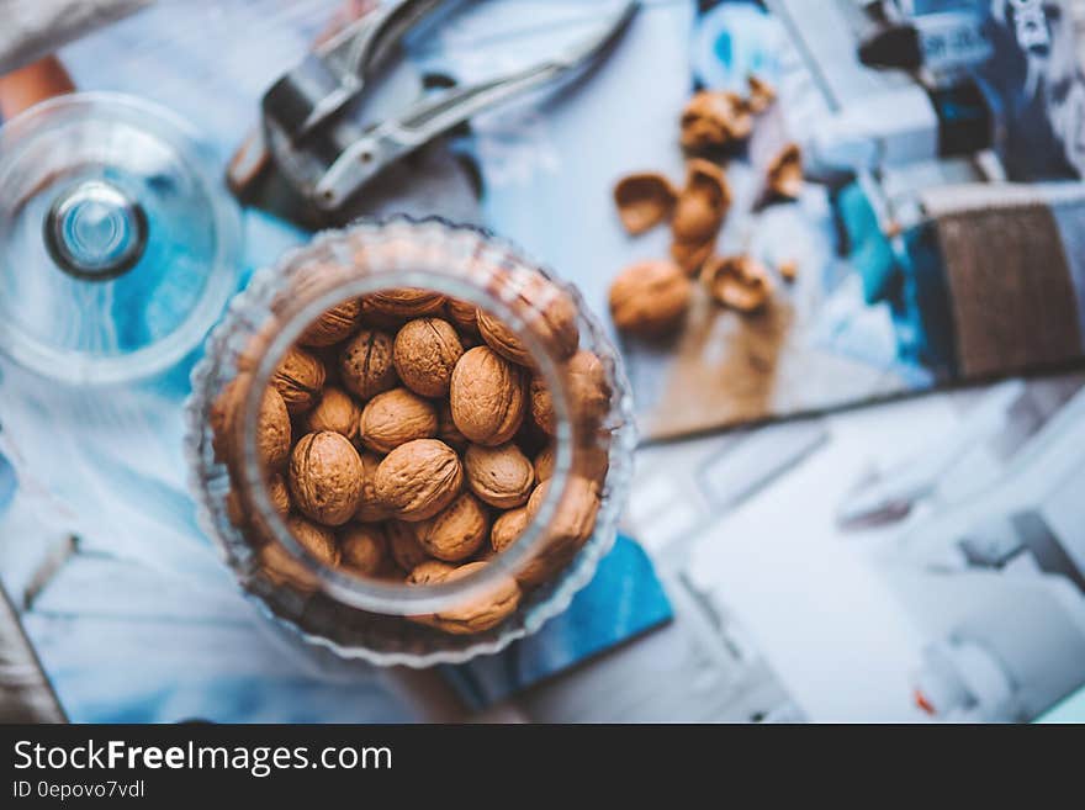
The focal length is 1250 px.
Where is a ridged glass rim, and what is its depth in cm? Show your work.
Pixel: (241, 548)
Edge pixels: (207, 351), (599, 559)
Size in the image = √((599 - 207)² + (559 - 351)²) = 444 px
Physical size ≈ 15.6 cm
Distance from the camera = focal length · physical size / size in the image = 1250 · 15.6 / 444 = 43.9 cm
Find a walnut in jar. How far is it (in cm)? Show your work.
Pixel: (476, 605)
Edge pixels: (416, 620), (519, 588)
Size in the image = √((519 - 416)² + (620 - 588)²) = 108 px
Physical size ≈ 3.6 cm
Distance from the camera = focal length · physical size / size in the image = 1250 · 3.6 / 108 = 41.7 cm
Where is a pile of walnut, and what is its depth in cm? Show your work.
Pixel: (424, 443)
Edge pixels: (228, 461), (602, 421)
Size in the image = √((602 - 228)² + (461 - 421)²) = 376 px
Physical size ≈ 12.6 cm
Distance from the camera = focal length · physical size / size in the image = 1250 · 12.6 / 376 = 41.9 cm
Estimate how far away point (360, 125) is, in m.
0.49
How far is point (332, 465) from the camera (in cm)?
40.8
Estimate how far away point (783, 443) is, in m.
0.51
